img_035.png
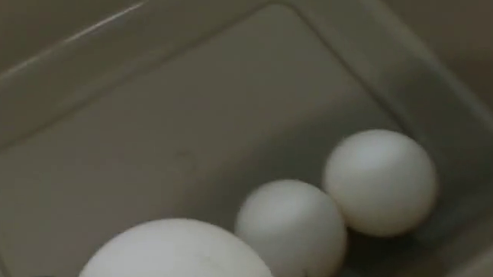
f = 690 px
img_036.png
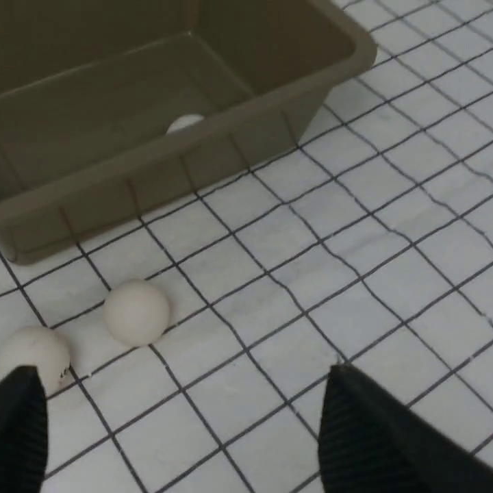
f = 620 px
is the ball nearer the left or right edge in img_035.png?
right
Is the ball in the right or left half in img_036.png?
left
